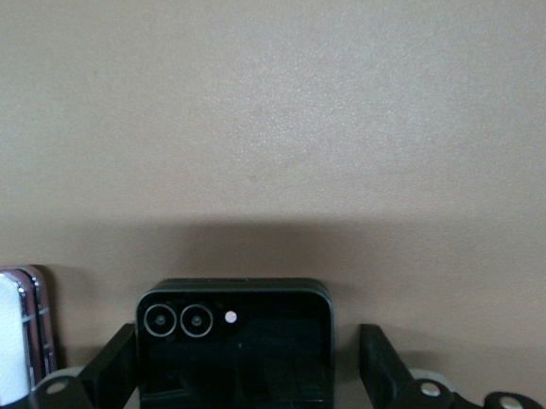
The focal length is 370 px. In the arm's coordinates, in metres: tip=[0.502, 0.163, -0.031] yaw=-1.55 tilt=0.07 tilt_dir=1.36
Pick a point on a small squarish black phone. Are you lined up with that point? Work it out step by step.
Small squarish black phone: pixel (235, 347)
Going straight down, the gripper lands at: (252, 333)
Gap right in the picture ~ -0.001 m
Gap up in the picture ~ 0.013 m, after correcting for the viewing angle (in raw pixels, the point is below the landing spot)
Picture right, in the arm's axes = (cos(yaw), sin(yaw)) = (cos(-1.55), sin(-1.55)) = (0.021, -1.000)
Picture up, in the arm's axes = (-sin(yaw), cos(yaw)) = (1.000, 0.021)
Move = gap right * picture right + gap up * picture up = -0.001 * (0.021, -1.000) + 0.013 * (1.000, 0.021) = (0.013, 0.001) m
Target = tip + move = (0.502, 0.163) + (0.013, 0.001) = (0.515, 0.164) m
Distance to move = sqrt(0.013**2 + 0.001**2) = 0.013 m
Lined up (within 0.02 m)? 0.013 < 0.02, so yes
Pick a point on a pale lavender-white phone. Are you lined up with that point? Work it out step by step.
Pale lavender-white phone: pixel (3, 328)
Going straight down, the gripper lands at: (252, 333)
Gap right in the picture ~ -0.086 m
Gap up in the picture ~ 0.018 m
Picture right, in the arm's axes = (cos(yaw), sin(yaw)) = (cos(-1.55), sin(-1.55)) = (0.021, -1.000)
Picture up, in the arm's axes = (-sin(yaw), cos(yaw)) = (1.000, 0.021)
Move = gap right * picture right + gap up * picture up = -0.086 * (0.021, -1.000) + 0.018 * (1.000, 0.021) = (0.016, 0.086) m
Target = tip + move = (0.502, 0.163) + (0.016, 0.086) = (0.518, 0.249) m
Distance to move = sqrt(0.016**2 + 0.086**2) = 0.087 m
Lined up (within 0.02 m)? 0.087 >= 0.02, so no
